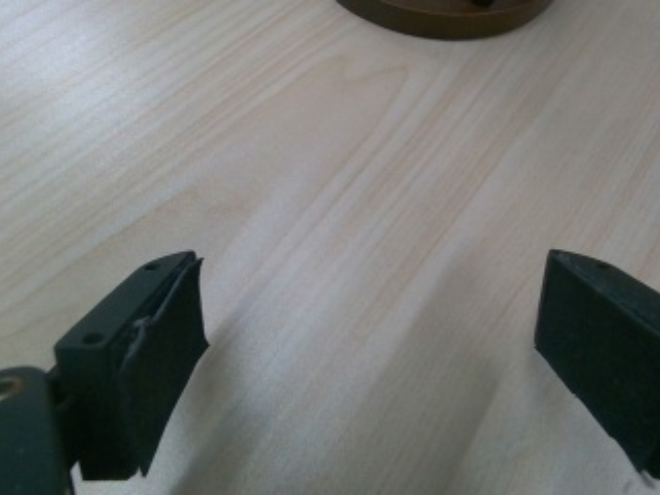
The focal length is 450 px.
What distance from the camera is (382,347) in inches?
4.54

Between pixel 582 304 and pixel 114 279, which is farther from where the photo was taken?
pixel 114 279

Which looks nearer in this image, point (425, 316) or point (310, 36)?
point (425, 316)

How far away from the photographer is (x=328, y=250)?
12.8 cm

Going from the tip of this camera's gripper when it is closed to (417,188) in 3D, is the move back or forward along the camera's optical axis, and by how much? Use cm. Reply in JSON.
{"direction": "forward", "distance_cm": 2.6}

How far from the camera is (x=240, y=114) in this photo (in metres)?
0.151

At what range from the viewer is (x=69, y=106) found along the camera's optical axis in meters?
0.151

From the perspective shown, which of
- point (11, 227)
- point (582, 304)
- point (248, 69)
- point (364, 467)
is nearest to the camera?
point (582, 304)

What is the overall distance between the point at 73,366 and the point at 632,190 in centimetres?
15.7

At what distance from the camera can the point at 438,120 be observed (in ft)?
0.502

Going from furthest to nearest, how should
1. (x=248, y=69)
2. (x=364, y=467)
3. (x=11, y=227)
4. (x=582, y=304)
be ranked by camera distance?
(x=248, y=69)
(x=11, y=227)
(x=364, y=467)
(x=582, y=304)

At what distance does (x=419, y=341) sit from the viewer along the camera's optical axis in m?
0.116

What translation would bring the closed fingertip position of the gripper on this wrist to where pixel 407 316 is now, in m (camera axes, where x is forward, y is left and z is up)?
(0.006, -0.012, -0.011)

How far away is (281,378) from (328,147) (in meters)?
0.075

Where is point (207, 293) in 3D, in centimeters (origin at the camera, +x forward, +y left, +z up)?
(12.1, 3.3, -1.3)

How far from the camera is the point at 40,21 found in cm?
17.1

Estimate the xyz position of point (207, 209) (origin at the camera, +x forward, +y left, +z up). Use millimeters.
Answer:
(133, 37, 11)

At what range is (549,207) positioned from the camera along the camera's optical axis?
0.137 m

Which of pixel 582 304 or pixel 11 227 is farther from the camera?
pixel 11 227

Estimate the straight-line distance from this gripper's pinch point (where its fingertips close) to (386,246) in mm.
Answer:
19

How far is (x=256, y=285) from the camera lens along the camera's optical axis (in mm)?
122

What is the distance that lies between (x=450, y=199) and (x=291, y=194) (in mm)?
49

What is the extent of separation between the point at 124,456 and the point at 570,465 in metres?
0.096

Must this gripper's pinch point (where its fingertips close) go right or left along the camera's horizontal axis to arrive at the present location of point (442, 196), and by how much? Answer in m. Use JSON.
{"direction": "right", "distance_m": 0.026}

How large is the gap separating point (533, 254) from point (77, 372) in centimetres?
11.7

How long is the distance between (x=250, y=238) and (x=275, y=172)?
0.024 meters

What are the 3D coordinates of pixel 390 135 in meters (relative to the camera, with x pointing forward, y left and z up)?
(0.149, -0.020, 0.037)
